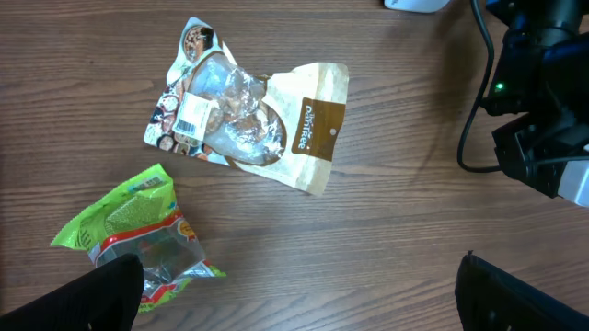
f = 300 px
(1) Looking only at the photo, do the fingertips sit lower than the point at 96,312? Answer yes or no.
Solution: no
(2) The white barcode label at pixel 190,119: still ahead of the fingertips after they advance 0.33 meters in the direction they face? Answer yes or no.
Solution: no
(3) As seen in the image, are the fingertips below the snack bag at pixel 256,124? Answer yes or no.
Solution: yes
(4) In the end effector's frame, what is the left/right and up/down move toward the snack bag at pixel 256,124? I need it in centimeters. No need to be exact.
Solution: 5 centimeters left and 4 centimeters down
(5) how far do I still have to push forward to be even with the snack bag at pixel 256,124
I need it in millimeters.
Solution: about 271 millimeters
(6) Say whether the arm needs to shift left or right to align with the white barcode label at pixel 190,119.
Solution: left
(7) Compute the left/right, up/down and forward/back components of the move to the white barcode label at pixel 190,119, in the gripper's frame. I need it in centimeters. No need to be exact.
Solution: 12 centimeters left, 3 centimeters down and 26 centimeters forward
